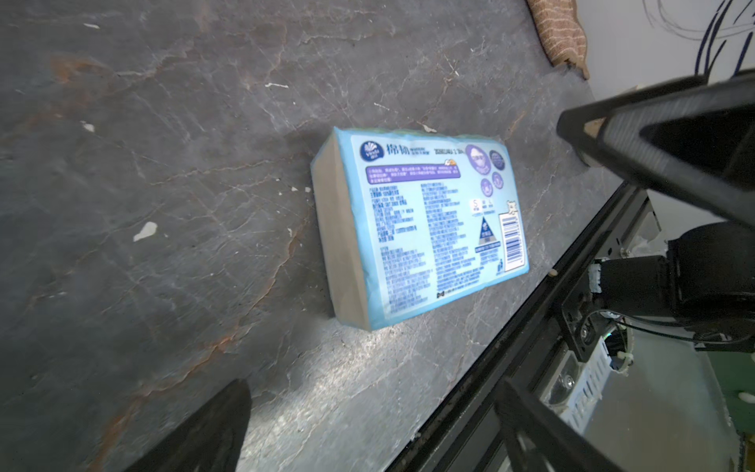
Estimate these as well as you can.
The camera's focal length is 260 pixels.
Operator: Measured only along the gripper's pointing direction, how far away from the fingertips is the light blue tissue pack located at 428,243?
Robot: About 0.066 meters
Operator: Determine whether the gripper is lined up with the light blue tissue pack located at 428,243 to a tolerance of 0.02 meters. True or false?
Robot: False
